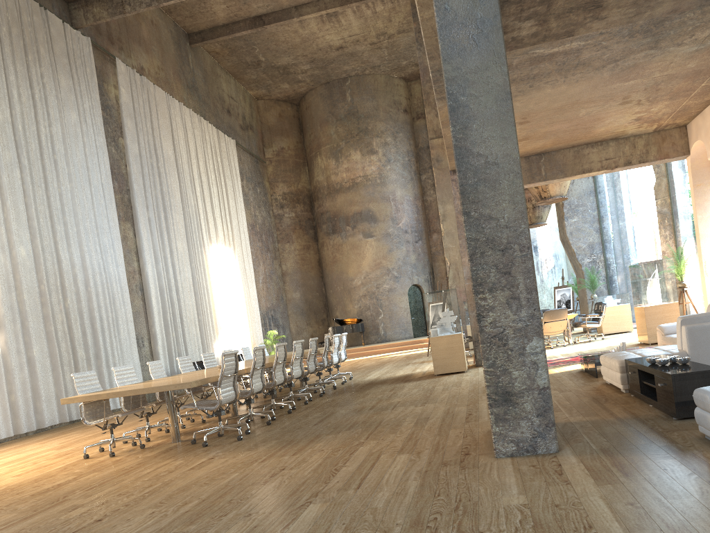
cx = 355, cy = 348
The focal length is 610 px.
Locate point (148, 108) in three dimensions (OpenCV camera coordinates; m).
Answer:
(-5.61, -6.51, 16.51)

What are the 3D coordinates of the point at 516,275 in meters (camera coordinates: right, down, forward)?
(1.14, -0.52, 4.30)

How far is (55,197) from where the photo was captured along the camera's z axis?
12329 millimetres

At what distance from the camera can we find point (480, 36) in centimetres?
426

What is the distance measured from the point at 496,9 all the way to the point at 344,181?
22.2 m

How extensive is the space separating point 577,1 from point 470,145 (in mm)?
1466

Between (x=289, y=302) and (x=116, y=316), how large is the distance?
526 inches

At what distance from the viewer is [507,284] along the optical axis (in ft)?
14.2

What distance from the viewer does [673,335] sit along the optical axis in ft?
27.4

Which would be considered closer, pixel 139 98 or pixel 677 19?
pixel 677 19

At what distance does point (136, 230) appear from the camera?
15390 mm

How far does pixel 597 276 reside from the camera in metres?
17.5

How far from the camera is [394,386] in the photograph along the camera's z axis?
34.1 feet

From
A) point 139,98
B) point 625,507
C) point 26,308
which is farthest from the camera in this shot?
point 139,98

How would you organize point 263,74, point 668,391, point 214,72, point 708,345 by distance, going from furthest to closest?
point 263,74 → point 214,72 → point 708,345 → point 668,391

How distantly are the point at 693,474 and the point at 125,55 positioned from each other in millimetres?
17236

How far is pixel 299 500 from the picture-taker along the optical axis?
13.2 feet

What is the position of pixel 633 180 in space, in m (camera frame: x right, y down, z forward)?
(17.70, -10.68, 38.74)

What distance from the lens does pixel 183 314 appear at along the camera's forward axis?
55.3 ft

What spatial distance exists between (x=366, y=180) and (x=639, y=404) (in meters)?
21.5

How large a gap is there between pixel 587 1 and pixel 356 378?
9479mm

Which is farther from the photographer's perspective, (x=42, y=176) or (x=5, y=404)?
(x=42, y=176)

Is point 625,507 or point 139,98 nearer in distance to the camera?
point 625,507
